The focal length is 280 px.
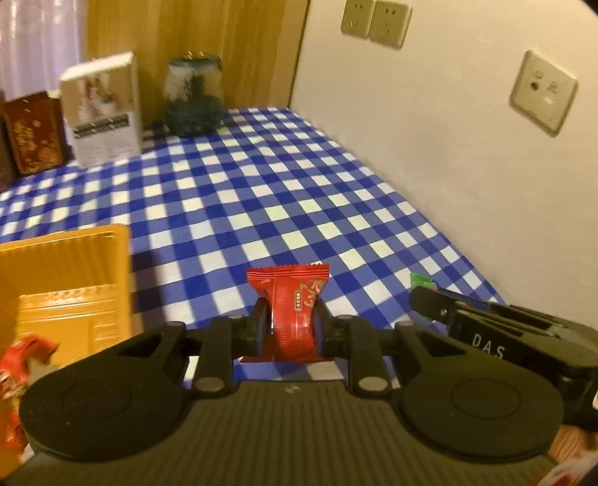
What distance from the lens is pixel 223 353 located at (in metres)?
0.075

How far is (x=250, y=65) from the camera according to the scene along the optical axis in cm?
57.8

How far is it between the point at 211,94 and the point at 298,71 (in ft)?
0.912

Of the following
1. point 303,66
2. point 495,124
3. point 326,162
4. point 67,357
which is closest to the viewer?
point 67,357

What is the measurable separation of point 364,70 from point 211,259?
45.3 cm

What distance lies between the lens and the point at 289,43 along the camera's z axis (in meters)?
0.577

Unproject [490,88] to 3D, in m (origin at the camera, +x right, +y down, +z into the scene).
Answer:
(0.280, -0.208, 0.274)

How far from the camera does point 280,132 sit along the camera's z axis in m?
0.588

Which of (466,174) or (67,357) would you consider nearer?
(67,357)

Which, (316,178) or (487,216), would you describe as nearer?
(487,216)

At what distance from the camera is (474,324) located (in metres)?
0.110

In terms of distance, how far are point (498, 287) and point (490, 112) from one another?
0.867ft

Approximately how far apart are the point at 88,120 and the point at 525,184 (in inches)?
26.88

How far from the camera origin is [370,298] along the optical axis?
31.1 cm

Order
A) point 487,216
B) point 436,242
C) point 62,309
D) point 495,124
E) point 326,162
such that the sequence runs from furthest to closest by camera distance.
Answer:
1. point 326,162
2. point 436,242
3. point 487,216
4. point 495,124
5. point 62,309

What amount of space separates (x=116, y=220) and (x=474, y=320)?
408 millimetres

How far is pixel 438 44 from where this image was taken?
12.40 inches

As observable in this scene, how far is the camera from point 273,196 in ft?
1.381

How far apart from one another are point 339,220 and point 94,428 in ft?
1.280

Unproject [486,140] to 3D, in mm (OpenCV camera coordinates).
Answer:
(281, -137, 312)

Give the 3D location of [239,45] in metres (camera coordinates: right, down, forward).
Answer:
(-0.118, -0.438, 0.525)

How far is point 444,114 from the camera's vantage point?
0.358m
